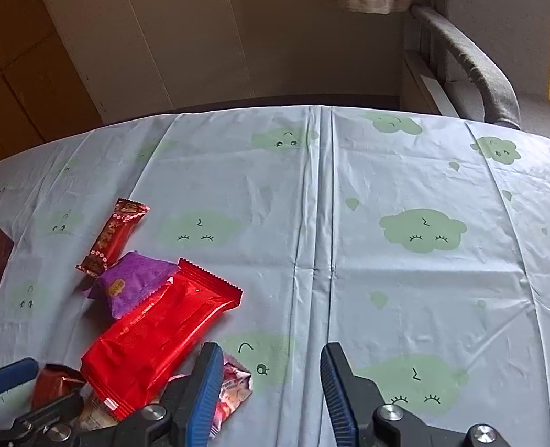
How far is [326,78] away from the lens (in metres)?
1.184

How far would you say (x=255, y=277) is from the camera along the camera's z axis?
22.7cm

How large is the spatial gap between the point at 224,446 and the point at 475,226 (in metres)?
0.247

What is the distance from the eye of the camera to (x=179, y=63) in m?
1.201

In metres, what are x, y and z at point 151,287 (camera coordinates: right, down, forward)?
(-0.084, 0.042, 0.205)

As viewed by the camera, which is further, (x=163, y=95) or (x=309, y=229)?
(x=163, y=95)

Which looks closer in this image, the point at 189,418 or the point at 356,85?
the point at 189,418

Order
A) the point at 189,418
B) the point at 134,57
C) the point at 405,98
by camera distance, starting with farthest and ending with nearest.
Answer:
the point at 134,57 → the point at 405,98 → the point at 189,418

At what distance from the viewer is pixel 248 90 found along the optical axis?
4.202 feet

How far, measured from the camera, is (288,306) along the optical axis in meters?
0.210

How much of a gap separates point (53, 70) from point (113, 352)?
1472 millimetres

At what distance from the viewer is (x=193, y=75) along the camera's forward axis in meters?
1.242

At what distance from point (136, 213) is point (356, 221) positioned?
189 mm

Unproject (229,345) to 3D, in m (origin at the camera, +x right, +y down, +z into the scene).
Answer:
(-0.030, 0.079, 0.196)

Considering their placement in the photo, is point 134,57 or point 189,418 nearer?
point 189,418

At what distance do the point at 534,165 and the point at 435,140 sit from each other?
12.3 cm

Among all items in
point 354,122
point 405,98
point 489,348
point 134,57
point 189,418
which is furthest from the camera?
point 134,57

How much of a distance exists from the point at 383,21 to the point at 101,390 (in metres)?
1.248

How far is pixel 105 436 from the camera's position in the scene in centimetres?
6.3

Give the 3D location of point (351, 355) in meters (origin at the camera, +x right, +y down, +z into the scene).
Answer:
(0.048, 0.080, 0.182)

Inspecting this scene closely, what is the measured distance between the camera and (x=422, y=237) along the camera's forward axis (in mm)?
230

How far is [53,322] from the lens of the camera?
0.736 feet

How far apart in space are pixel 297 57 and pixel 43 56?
3.558 feet
